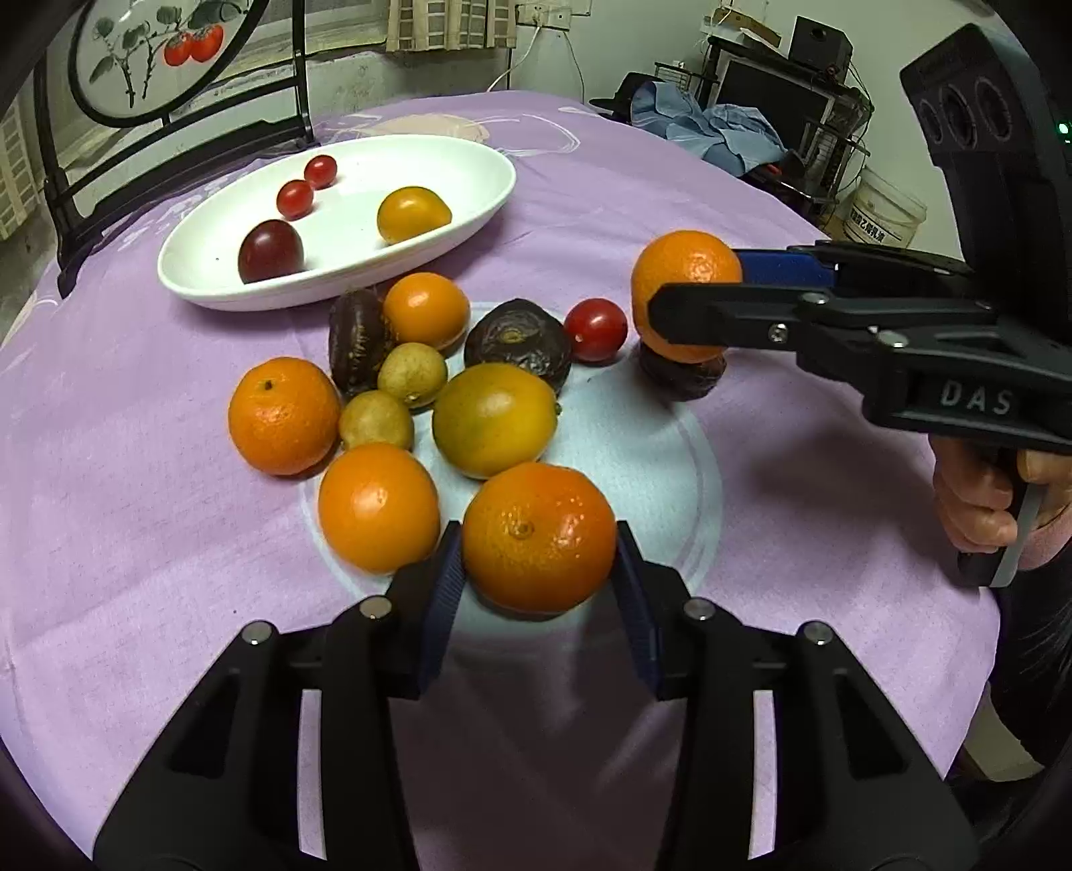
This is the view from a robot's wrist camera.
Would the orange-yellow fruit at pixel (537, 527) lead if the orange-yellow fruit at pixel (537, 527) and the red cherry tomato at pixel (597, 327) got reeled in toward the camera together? Yes
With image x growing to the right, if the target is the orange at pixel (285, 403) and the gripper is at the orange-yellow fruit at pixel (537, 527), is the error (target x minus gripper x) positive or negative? Negative
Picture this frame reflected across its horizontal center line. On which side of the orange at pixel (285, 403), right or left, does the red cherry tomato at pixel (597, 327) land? Right
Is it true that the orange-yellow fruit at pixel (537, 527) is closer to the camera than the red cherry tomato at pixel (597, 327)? Yes
